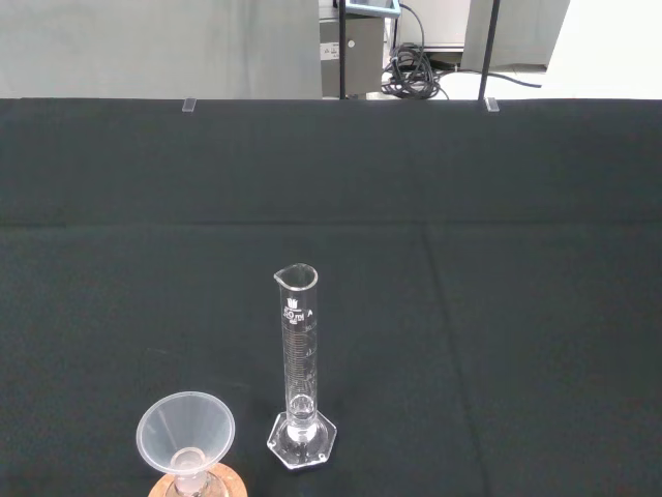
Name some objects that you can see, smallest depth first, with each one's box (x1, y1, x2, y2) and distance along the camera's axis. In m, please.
1. glass graduated cylinder: [275, 264, 318, 438], 0.428 m
2. clear plastic funnel: [137, 391, 235, 496], 0.442 m
3. glass flask: [268, 263, 337, 469], 0.544 m
4. gray metal box: [320, 8, 384, 96], 2.194 m

